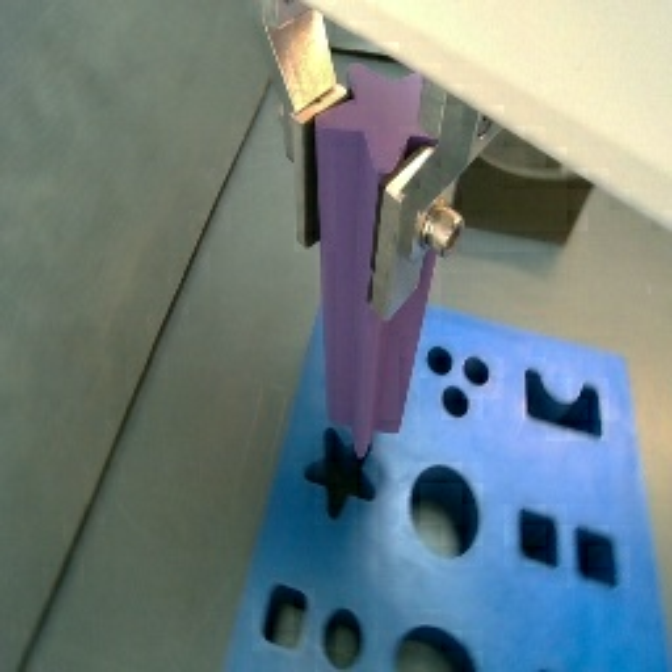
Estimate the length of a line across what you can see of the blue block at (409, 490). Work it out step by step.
Actual span ≈ 23.4 cm
Opposite edges: (274, 490), (644, 490)
Span in the image = 644 − 274 = 370 px
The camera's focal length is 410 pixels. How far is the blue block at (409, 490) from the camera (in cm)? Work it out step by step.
Depth = focal length × actual span / span in the image = 410 × 23.4 / 370 = 25.9 cm
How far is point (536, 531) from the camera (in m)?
0.26
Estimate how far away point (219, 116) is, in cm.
47.6
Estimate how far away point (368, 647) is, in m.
0.22
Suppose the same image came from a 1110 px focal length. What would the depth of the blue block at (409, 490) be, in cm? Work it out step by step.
Depth = focal length × actual span / span in the image = 1110 × 23.4 / 370 = 70.2 cm
